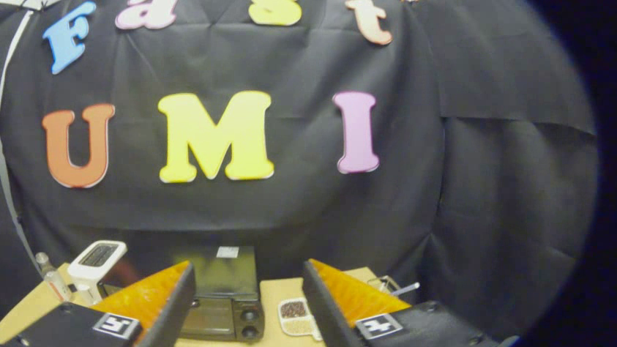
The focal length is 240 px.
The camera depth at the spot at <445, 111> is 82.0 centimeters.
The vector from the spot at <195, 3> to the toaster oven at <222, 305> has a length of 101.4 centimeters.
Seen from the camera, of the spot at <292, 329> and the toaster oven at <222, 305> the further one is the spot at <292, 329>.
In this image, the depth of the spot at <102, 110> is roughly 50.1 centimeters.
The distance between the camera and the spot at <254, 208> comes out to 69.8 centimeters.
